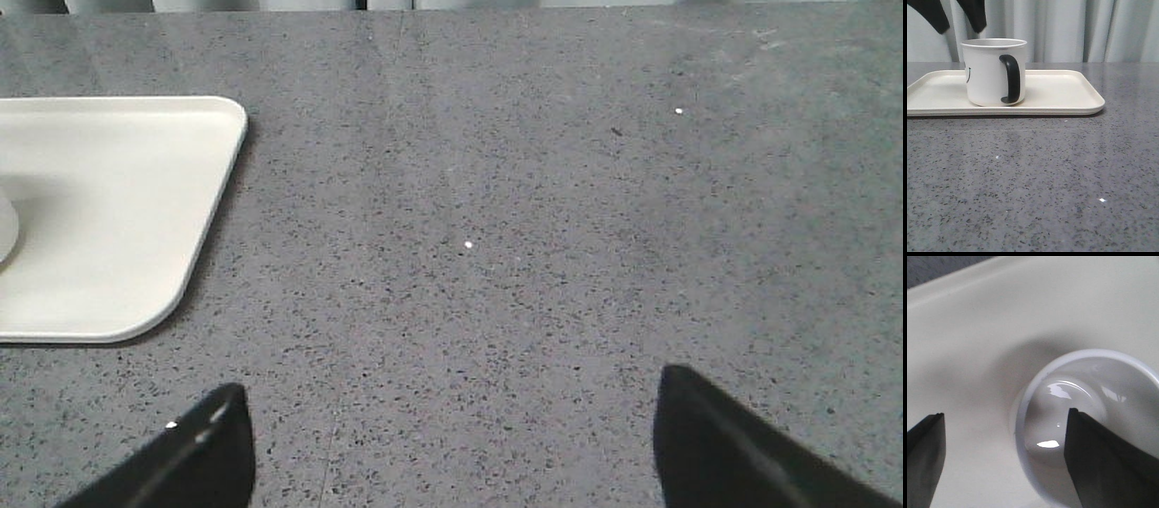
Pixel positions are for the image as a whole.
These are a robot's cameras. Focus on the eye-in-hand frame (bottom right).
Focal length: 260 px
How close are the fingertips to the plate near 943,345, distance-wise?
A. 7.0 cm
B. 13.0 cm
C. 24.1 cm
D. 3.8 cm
B
